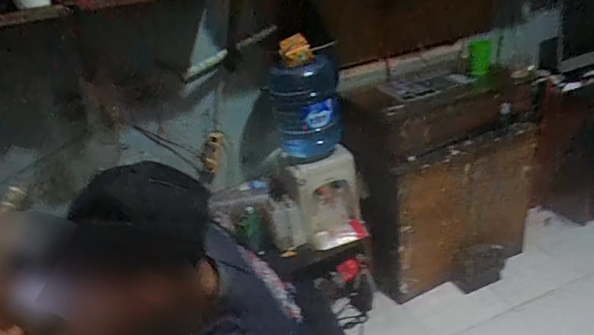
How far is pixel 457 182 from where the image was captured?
1725mm

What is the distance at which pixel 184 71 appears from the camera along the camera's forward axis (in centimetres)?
170.7

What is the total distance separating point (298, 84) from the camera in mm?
1655

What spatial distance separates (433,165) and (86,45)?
1297 millimetres

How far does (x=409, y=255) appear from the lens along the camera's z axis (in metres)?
1.92

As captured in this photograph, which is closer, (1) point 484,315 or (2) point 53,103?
(2) point 53,103

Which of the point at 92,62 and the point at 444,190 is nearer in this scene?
the point at 92,62

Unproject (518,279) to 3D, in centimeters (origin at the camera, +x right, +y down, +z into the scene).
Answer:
(99.9, 50.7, 194.3)

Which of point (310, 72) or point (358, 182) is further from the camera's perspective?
point (358, 182)

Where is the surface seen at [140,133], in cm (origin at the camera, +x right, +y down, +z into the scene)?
(-63.5, -13.8, 174.2)

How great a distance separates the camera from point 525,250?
81.43 inches

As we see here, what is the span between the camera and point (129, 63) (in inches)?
61.32

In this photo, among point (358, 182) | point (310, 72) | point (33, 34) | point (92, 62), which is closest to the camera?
point (33, 34)

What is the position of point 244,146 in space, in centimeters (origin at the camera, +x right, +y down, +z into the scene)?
(-22.7, -9.0, 185.8)

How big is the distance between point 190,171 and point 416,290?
1173mm

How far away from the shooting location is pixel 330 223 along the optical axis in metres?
1.85

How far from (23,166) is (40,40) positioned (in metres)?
0.54

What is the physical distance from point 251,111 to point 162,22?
463mm

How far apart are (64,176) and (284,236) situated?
0.91 meters

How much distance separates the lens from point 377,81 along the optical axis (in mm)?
1963

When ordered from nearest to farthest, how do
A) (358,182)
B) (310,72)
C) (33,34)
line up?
(33,34)
(310,72)
(358,182)

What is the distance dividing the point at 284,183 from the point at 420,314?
32.14 inches

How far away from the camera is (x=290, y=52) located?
1591 millimetres
